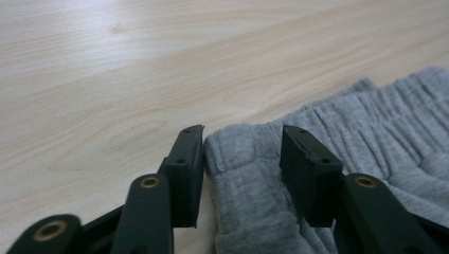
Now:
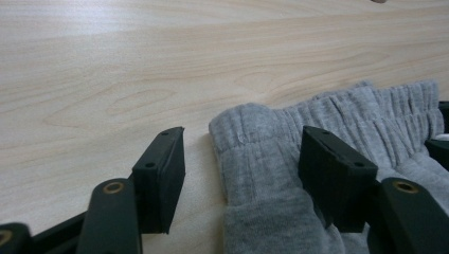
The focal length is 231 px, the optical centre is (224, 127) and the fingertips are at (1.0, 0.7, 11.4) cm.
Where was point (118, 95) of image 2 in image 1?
[113, 133]
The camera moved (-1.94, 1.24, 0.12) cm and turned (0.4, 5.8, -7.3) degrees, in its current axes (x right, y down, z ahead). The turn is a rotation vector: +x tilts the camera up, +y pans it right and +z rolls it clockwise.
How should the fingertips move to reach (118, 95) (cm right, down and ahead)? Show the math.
Same point in image 1: (113, 133)
Lens distortion: small
Without the rotation = (113, 133) rotated by (-0.4, -5.8, 7.3) degrees = (83, 118)
Disparity in x = 83 - 118 = -35 px
Pixels from centre = 83 - 224 = -141 px
Depth = (focal length × move right - pixels from centre × move ahead) / disparity = (231 × (-1.94) - (-141) × 0.12) / (-35) = (-448.14 - (-16.92)) / (-35) = -431.22 / (-35) = 12.3 cm
Right of the camera = (x - centre x) × depth / focal length = (118 - 224) × 12.3 / 231 = -5.6 cm
Down from the camera = (y - centre y) × depth / focal length = (95 - 127) × 12.3 / 231 = -1.7 cm
From the fingertips = (right, down, depth) - fingertips = (-5.6, -1.7, 12.3) - (1.0, 0.7, 11.4) = (-6.6, -2.4, 0.9) cm
Between the fingers? no
